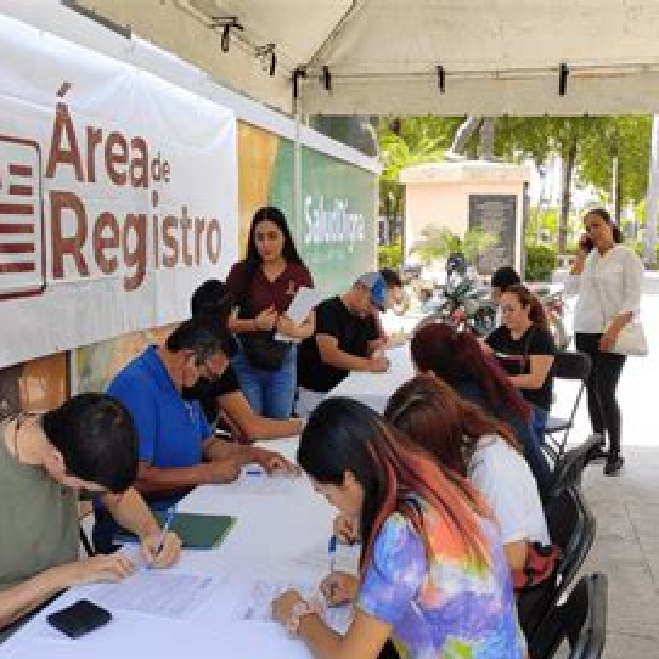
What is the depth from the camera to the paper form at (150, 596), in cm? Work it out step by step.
Edge pixels: (97, 586), (206, 598)
True span parallel to the image plane ~ 23.5 cm
Span in pixels = sqrt((206 - 97)**2 + (598 - 586)**2) = 110 px
Focal length ~ 840 px
Depth = focal length * true span / span in pixels = 840 * 23.5 / 110 = 179.5 cm
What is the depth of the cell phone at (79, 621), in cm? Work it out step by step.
Edge pixels: (46, 619), (112, 615)
True span parallel to the image plane ~ 12.8 cm
Span in pixels = sqrt((112 - 46)**2 + (619 - 615)**2) = 66 px
Depth = focal length * true span / span in pixels = 840 * 12.8 / 66 = 162.9 cm
